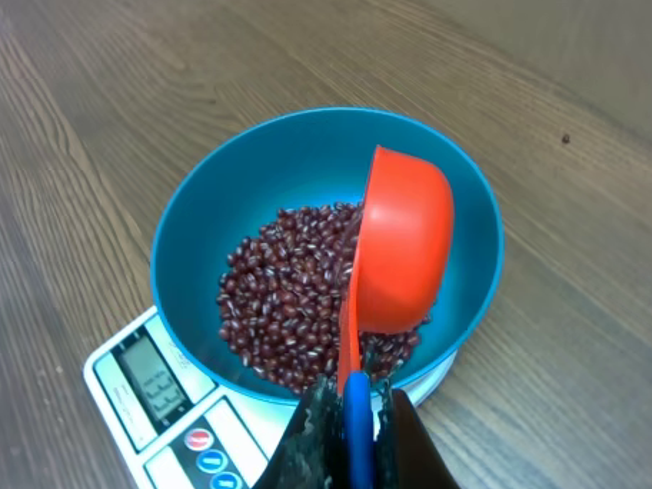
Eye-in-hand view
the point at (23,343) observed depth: 13.1 in
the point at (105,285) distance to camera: 13.8 in
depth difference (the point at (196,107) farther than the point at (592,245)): 5.2 in
